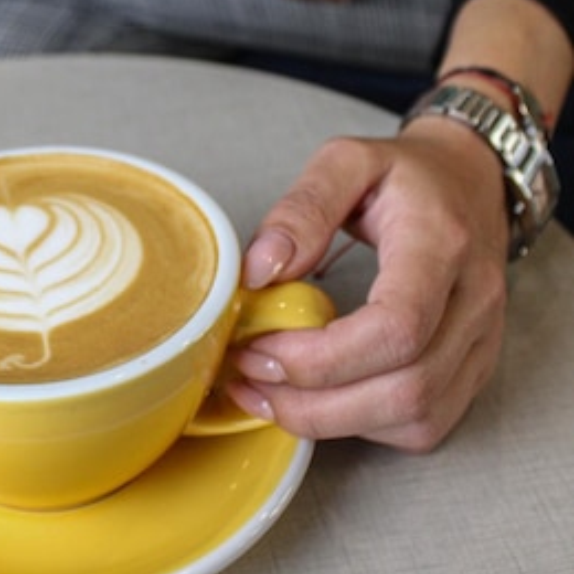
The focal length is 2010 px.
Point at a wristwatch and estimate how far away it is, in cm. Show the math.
Pixel: (508, 151)
Opposite edges: (460, 84), (550, 217)
Span in the image = √((550 - 460)² + (217 - 84)²) = 161 px
Physical span ≈ 5.5 cm
Depth = focal length · physical span / span in the image = 2010 · 5.5 / 161 = 68.7 cm
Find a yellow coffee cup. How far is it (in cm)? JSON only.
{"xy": [54, 314], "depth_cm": 59.4}
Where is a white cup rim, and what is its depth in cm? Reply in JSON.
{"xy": [54, 387], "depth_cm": 55.9}
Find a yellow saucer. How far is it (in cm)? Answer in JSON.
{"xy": [5, 541], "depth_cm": 59.5}
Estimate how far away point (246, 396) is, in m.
0.612
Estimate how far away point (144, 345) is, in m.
0.578
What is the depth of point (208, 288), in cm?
59.4
